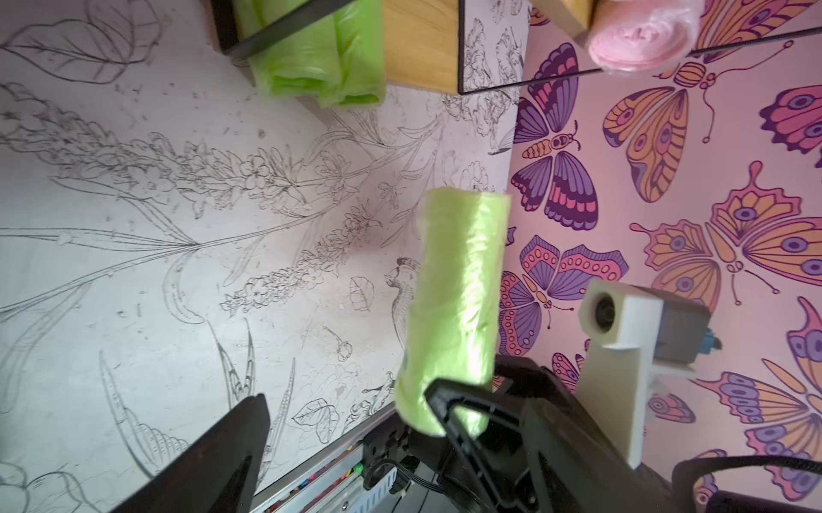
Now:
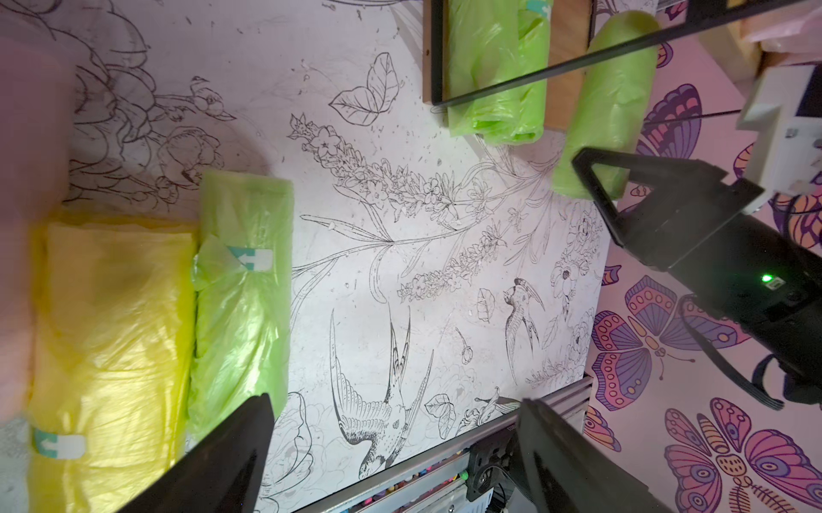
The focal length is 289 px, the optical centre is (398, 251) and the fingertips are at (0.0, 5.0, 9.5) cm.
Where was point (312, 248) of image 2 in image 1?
[28, 276]
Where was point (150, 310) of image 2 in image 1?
out of view
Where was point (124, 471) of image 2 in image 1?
out of view
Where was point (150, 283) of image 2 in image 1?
out of view
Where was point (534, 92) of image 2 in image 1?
[362, 40]
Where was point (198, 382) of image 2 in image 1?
out of view
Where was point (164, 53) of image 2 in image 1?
out of view
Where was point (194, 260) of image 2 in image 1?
out of view
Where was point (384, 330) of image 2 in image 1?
[208, 355]
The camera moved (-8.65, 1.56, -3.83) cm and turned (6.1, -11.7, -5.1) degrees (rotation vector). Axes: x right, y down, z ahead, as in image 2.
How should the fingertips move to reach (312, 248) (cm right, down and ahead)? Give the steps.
In image 1: (28, 276)
Lens distortion: small
Without the rotation = (28, 276) rotated by (-6.1, 11.7, 5.1) degrees = (149, 275)
Parallax in x = 149 − 312 = -163 px
Pixels from centre = 149 − 398 = -249 px
Depth = (focal length × move right − pixels from centre × move ahead) ÷ parallax = (289 × (-8.65) − (-249) × (-3.83)) ÷ (-163) = (-2499.85 − 953.67) ÷ (-163) = -3453.52 ÷ (-163) = 21.2 cm
Right of the camera = (x − centre x) × depth ÷ focal length = (312 − 398) × 21.2 ÷ 289 = -6.3 cm
Down from the camera = (y − centre y) × depth ÷ focal length = (248 − 251) × 21.2 ÷ 289 = -0.2 cm
Offset = (right, down, depth) − fingertips = (-6.3, -0.2, 21.2) − (0.0, 5.0, 9.5) = (-6.3, -5.2, 11.7) cm
Between the fingers? no
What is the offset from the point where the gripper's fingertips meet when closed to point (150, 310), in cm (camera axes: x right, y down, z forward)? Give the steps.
In image 1: out of view, so can't triangulate
Depth by eye ≈ 12.3 cm
Right of the camera = (x − centre x) × depth ÷ focal length = (150 − 398) × 12.3 ÷ 289 = -10.6 cm
Down from the camera = (y − centre y) × depth ÷ focal length = (310 − 251) × 12.3 ÷ 289 = 2.5 cm
Offset = (right, down, depth) − fingertips = (-10.6, 2.5, 12.3) − (0.0, 5.0, 9.5) = (-10.6, -2.5, 2.8) cm
Between the fingers? no
